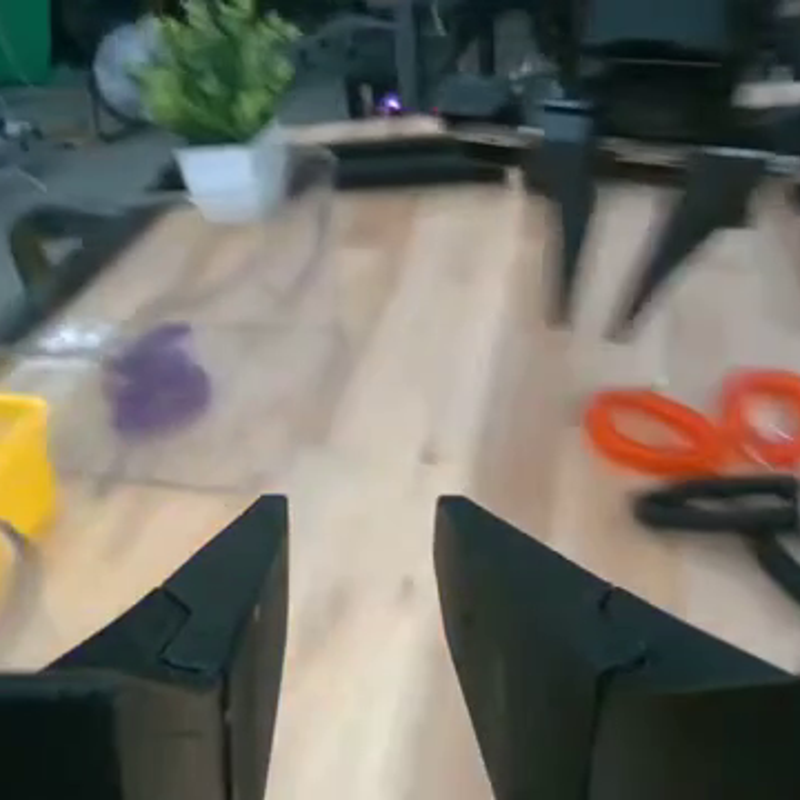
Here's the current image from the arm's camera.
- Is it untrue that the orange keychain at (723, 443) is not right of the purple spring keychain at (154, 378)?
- Yes.
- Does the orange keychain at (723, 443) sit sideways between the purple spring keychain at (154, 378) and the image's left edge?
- No.
